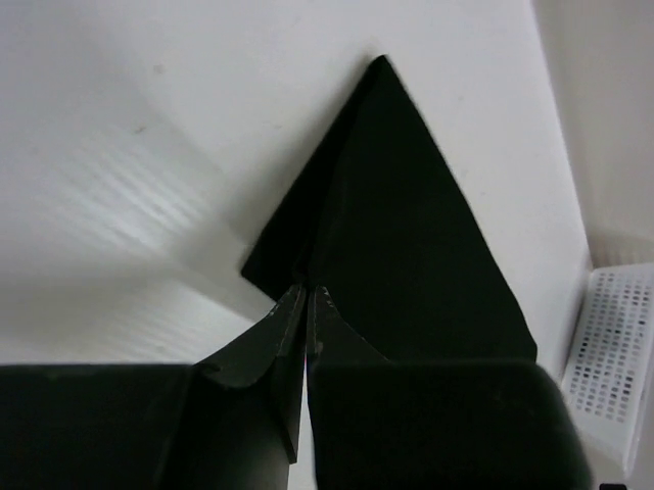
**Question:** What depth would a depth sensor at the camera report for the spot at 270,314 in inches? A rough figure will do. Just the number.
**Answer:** 4

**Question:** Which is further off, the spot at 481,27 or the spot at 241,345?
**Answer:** spot at 481,27

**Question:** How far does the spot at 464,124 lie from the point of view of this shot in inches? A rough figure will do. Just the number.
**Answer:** 12

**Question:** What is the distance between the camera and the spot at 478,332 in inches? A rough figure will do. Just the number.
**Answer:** 14

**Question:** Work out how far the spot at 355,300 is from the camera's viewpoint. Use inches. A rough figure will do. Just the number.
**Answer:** 9

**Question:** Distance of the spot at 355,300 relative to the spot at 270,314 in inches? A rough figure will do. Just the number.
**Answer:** 5

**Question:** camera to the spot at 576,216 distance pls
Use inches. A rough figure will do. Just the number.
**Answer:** 24

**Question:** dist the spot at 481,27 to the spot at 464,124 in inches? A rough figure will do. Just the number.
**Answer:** 3

